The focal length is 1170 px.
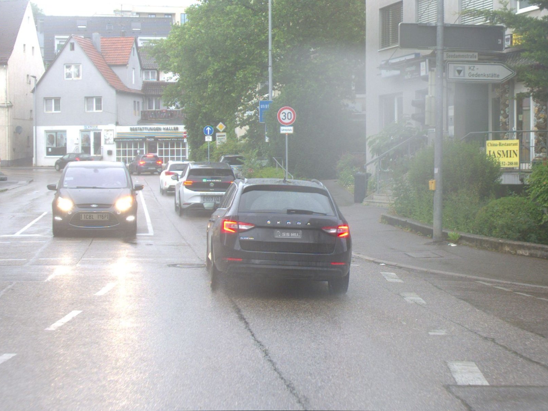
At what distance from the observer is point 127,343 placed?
10.6 metres

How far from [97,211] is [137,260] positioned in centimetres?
588

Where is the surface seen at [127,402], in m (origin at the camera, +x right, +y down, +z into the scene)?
(-0.99, 1.32, 7.93)

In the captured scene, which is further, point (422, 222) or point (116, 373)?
point (422, 222)

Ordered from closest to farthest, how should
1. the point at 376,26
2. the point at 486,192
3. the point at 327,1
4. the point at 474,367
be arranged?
the point at 474,367 < the point at 486,192 < the point at 376,26 < the point at 327,1

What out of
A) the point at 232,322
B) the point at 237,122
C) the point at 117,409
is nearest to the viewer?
the point at 117,409

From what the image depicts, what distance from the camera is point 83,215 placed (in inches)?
970

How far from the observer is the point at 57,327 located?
11.4 metres

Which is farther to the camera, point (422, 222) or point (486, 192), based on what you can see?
point (486, 192)

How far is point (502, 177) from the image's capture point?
2747 cm

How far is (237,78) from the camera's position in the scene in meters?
50.4

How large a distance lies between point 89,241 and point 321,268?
378 inches

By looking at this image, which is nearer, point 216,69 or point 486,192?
point 486,192

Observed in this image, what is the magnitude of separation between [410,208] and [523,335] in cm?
1624

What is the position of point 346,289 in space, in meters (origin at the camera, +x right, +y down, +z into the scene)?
(0.90, 1.03, 14.50)

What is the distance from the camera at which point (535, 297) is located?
53.9ft

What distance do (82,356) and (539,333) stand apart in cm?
495

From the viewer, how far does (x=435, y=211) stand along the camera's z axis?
25.7m

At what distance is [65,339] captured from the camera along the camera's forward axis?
10.6 meters

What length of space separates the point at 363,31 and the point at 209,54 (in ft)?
21.9

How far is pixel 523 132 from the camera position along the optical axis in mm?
32241

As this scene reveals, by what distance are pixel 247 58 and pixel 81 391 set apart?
42.6 metres

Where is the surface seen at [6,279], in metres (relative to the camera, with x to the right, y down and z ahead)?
(-3.61, 0.99, 15.80)
